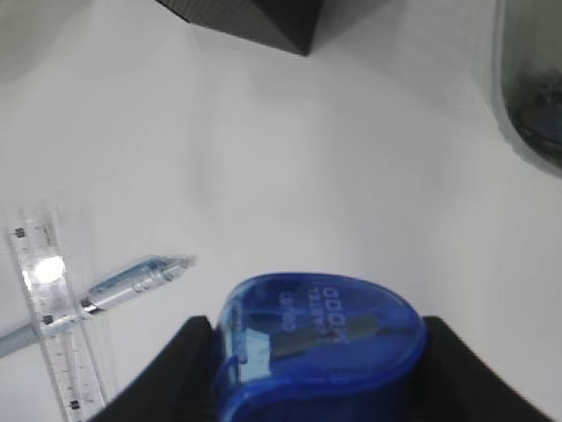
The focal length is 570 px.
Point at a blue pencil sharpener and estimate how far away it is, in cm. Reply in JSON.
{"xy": [318, 365], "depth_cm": 9.8}
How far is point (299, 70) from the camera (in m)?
0.298
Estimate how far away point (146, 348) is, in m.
0.320
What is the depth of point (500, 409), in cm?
8.2
